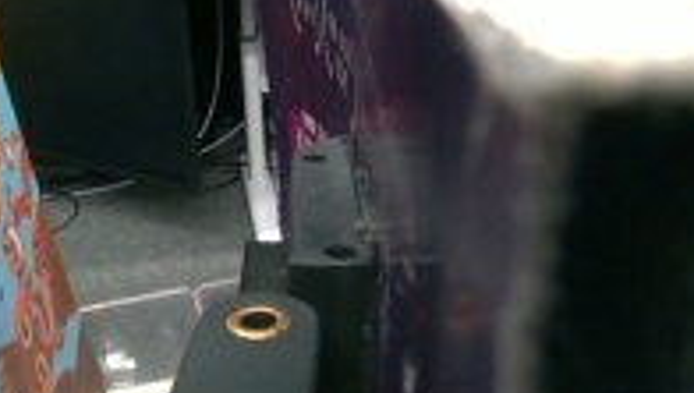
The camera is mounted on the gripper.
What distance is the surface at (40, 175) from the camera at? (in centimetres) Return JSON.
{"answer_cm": 195.0}
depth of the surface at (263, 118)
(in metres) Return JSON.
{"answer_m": 1.767}
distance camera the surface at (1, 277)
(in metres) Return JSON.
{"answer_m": 0.186}
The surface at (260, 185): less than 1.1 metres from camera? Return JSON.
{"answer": false}
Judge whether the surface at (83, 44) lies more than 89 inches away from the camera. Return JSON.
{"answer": false}
